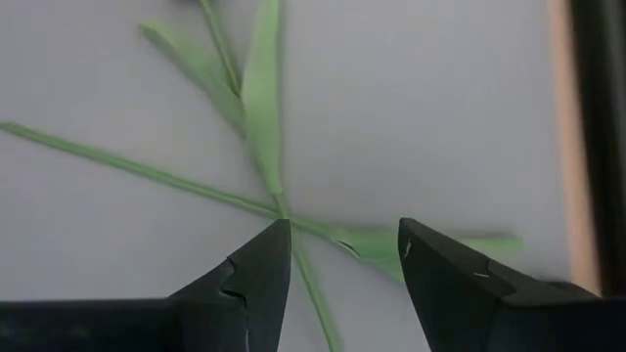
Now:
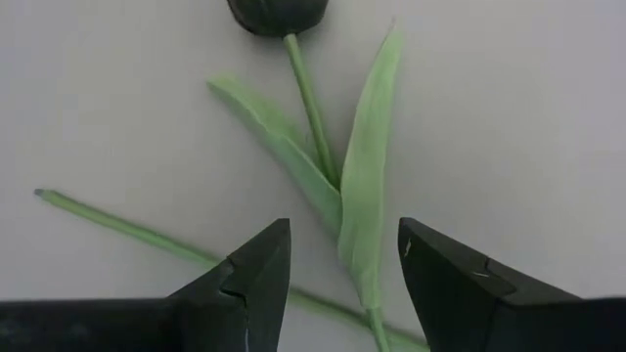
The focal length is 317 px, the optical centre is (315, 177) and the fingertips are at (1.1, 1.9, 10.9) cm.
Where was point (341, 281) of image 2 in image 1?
[249, 174]
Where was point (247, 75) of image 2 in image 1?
[170, 22]
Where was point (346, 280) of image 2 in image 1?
[253, 172]
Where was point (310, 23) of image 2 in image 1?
out of view
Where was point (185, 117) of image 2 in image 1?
[123, 55]
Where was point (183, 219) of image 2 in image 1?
[128, 140]
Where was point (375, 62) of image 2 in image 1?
[260, 8]
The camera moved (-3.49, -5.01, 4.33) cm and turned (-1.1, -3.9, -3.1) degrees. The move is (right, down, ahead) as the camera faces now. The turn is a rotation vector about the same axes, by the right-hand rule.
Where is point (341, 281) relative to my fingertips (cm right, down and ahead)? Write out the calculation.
In image 1: (249, 174)
Lens distortion: small
With the camera's turn undone = (249, 174) rotated by (1.1, 3.9, 3.1) degrees = (272, 165)
Shift in y = 165 - 281 = -116 px
Pixels from centre = 165 - 177 = -12 px
Depth = (focal length * move down - pixels from centre * move ahead) / shift = (317 * (-5.01) - (-12) * 4.33) / (-116) = (-1588.17 - (-51.96)) / (-116) = -1536.21 / (-116) = 13.2 cm
Right of the camera = (x - centre x) * depth / focal length = (341 - 315) * 13.2 / 317 = 1.1 cm
Down from the camera = (y - centre y) * depth / focal length = (281 - 177) * 13.2 / 317 = 4.3 cm
Offset = (right, down, depth) - fingertips = (1.1, 4.3, 13.2) - (1.1, 1.9, 10.9) = (0.0, 2.4, 2.3) cm
Between the fingers? no
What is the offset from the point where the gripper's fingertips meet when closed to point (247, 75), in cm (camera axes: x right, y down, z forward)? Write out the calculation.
In image 1: (170, 22)
Lens distortion: small
With the camera's turn undone = (170, 22) rotated by (1.1, 3.9, 3.1) degrees = (203, 12)
Shift in y = 12 - 75 = -63 px
Pixels from centre = 12 - 177 = -165 px
Depth = (focal length * move down - pixels from centre * move ahead) / shift = (317 * (-5.01) - (-165) * 4.33) / (-63) = (-1588.17 - (-714.45)) / (-63) = -873.72 / (-63) = 13.9 cm
Right of the camera = (x - centre x) * depth / focal length = (247 - 315) * 13.9 / 317 = -3.0 cm
Down from the camera = (y - centre y) * depth / focal length = (75 - 177) * 13.9 / 317 = -4.5 cm
Offset = (right, down, depth) - fingertips = (-3.0, -4.5, 13.9) - (1.1, 1.9, 10.9) = (-4.1, -6.4, 3.0) cm
Between the fingers? no
